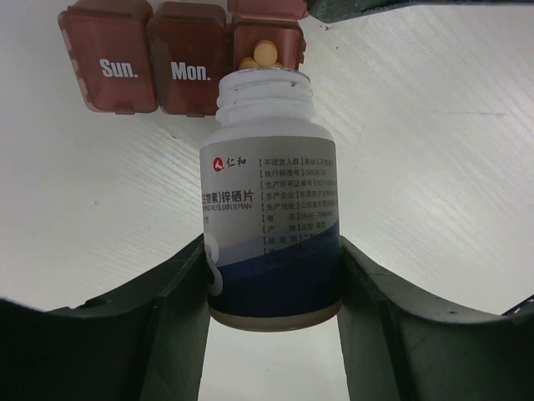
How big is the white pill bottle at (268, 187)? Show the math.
Physical span ≈ 8.2 cm
Edges: (263, 68), (276, 330)
Span in pixels = √((276 - 263)² + (330 - 68)²) = 262 px
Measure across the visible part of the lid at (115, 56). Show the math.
Physical span ≈ 2.8 cm
Edges: (71, 59), (147, 54)
Span in pixels = √((147 - 71)² + (59 - 54)²) = 76 px
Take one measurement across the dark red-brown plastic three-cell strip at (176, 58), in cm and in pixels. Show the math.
Physical span ≈ 8.7 cm
Edges: (70, 58), (303, 58)
Span in pixels = 303 - 70 = 233 px
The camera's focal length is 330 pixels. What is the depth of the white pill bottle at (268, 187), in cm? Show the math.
Depth = focal length × physical span / span in pixels = 330 × 8.2 / 262 = 10.3 cm
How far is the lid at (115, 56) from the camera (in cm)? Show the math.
Depth = focal length × physical span / span in pixels = 330 × 2.8 / 76 = 12.2 cm
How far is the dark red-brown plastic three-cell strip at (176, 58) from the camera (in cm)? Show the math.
Depth = focal length × physical span / span in pixels = 330 × 8.7 / 233 = 12.3 cm
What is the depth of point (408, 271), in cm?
23.3
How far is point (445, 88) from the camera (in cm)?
16.0
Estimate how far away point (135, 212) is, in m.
0.18
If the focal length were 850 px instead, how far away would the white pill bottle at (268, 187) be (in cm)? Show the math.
Depth = focal length × physical span / span in pixels = 850 × 8.2 / 262 = 26.6 cm
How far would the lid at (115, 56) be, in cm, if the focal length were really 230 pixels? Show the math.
Depth = focal length × physical span / span in pixels = 230 × 2.8 / 76 = 8.5 cm
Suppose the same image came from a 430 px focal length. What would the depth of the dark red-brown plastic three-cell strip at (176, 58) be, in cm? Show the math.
Depth = focal length × physical span / span in pixels = 430 × 8.7 / 233 = 16.1 cm
